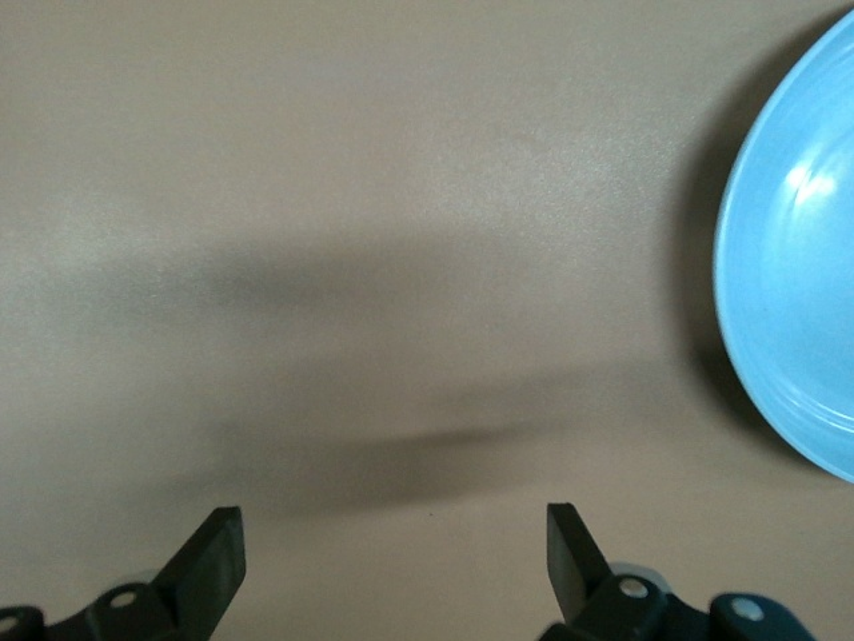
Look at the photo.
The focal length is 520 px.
<question>Horizontally speaking, is the blue plate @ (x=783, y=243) right of the tool tip?</question>
<answer>Yes</answer>
